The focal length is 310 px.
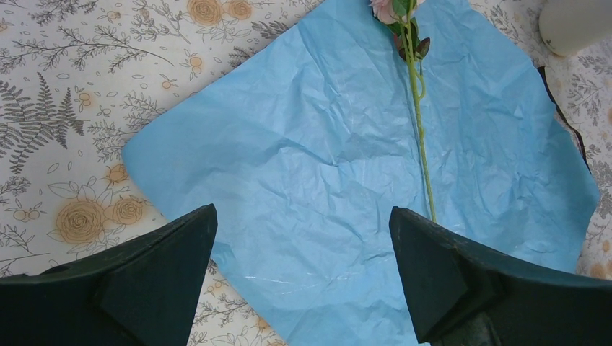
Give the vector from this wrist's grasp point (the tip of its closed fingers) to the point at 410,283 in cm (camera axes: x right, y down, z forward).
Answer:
(4.3, 2.3, -2.8)

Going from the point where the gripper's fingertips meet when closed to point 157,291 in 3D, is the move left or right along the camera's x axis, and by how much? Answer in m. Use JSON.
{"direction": "left", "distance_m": 0.043}

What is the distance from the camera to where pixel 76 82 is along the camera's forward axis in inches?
12.07

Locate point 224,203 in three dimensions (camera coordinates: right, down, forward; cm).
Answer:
(-8.6, 2.8, 32.1)

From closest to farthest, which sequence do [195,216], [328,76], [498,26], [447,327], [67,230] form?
1. [447,327]
2. [195,216]
3. [67,230]
4. [328,76]
5. [498,26]

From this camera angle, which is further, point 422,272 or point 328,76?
point 328,76

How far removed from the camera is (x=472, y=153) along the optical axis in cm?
45.3

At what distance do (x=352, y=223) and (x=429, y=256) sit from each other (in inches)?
11.05

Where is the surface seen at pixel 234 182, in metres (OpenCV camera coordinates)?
(-0.077, 0.006, 0.326)

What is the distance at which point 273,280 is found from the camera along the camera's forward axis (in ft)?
1.112

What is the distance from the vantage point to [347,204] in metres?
0.380

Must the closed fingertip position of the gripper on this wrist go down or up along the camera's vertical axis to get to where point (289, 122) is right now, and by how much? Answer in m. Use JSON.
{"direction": "up", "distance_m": 0.081}

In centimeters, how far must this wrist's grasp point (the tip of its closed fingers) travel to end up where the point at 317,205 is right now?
21.7

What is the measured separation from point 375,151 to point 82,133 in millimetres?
325

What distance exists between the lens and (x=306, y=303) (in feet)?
1.151

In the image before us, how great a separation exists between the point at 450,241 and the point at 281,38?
0.307 m

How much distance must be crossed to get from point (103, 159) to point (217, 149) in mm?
112

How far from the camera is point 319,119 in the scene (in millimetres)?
373

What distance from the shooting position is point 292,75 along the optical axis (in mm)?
359

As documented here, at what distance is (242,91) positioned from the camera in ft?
1.130

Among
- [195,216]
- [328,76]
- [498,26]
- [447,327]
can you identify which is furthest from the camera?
[498,26]

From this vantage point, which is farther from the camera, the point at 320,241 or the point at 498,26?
the point at 498,26

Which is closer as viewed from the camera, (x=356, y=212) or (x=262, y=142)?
(x=262, y=142)

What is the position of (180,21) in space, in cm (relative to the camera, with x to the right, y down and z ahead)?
(-14.3, -17.4, 34.6)

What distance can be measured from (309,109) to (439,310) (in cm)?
30.0

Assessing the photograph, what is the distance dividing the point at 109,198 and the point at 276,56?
22.8cm

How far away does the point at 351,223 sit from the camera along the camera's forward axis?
0.381 m
